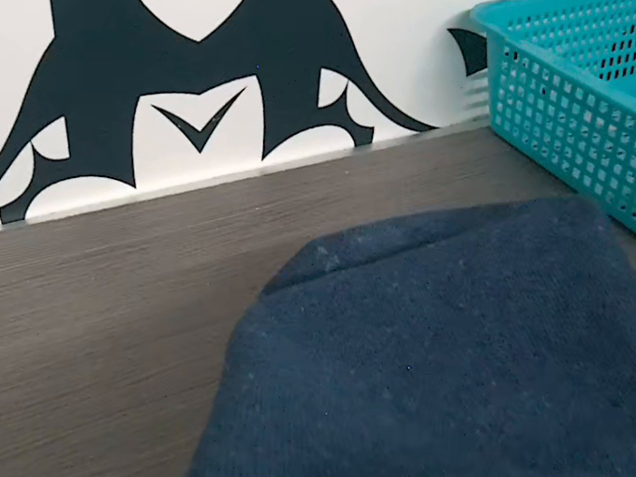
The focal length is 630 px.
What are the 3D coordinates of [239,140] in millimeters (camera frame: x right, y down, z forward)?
(-74, -85, 569)

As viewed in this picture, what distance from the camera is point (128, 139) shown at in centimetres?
51.1

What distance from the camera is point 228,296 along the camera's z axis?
44.2 centimetres

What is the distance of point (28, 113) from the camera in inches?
17.84

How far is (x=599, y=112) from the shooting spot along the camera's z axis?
0.518 m

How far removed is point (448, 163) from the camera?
0.601m

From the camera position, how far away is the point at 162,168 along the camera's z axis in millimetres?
543

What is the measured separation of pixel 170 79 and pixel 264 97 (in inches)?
3.62

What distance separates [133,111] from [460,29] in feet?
1.053

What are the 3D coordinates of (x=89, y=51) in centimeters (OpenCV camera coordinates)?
(-17.6, -13.6, 45.2)

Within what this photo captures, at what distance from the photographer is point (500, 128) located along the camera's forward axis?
0.630 metres

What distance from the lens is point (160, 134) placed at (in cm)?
52.4

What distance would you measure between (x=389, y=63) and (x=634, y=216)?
8.79 inches

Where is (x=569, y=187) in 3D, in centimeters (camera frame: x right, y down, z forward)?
(19.9, -4.3, 58.9)

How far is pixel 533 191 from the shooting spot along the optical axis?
1.909ft

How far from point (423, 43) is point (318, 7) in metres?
0.123
